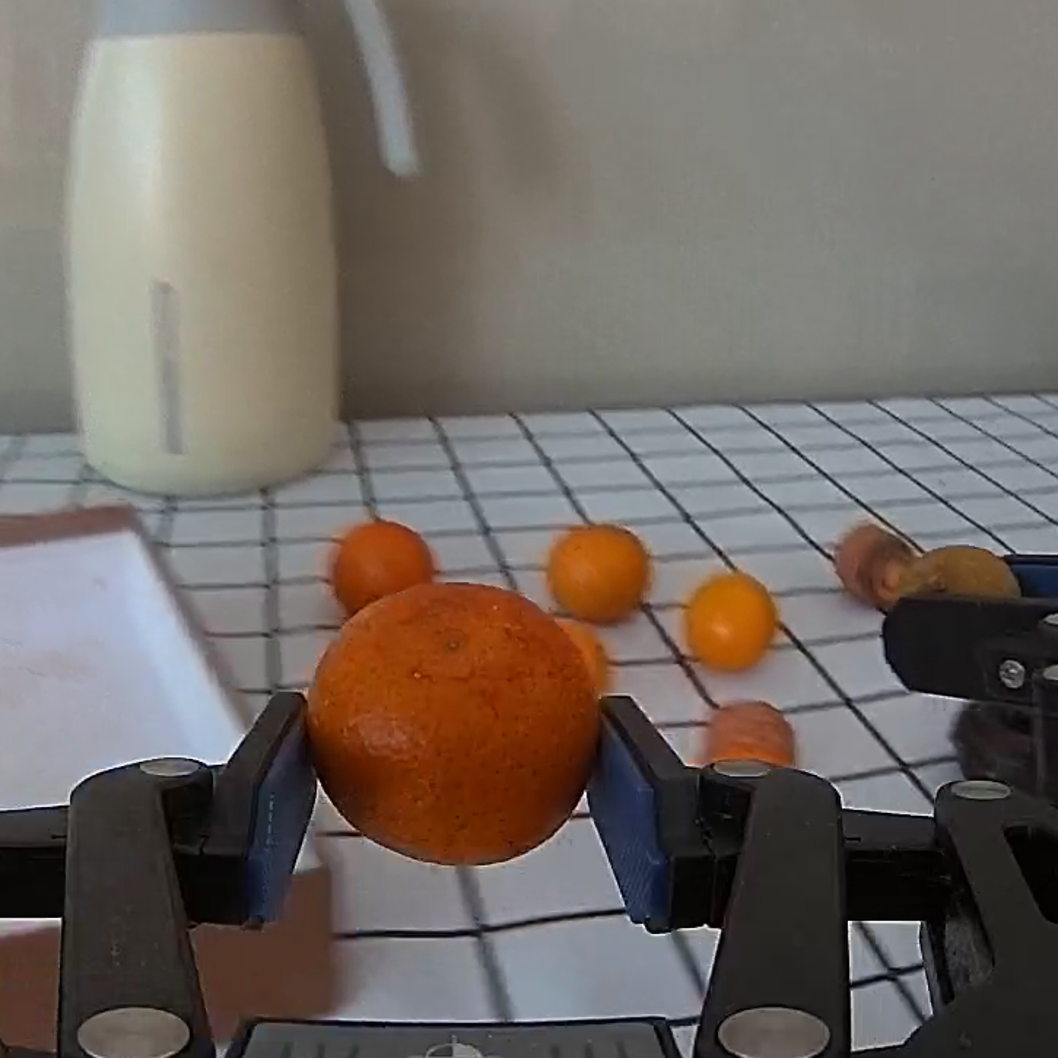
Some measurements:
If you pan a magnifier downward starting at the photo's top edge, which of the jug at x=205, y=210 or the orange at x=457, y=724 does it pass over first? The jug
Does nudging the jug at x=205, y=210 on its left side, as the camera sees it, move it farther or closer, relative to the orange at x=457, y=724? Closer
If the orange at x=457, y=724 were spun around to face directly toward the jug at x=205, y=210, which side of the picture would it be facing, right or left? Left
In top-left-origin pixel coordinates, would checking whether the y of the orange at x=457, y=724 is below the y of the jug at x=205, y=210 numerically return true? No
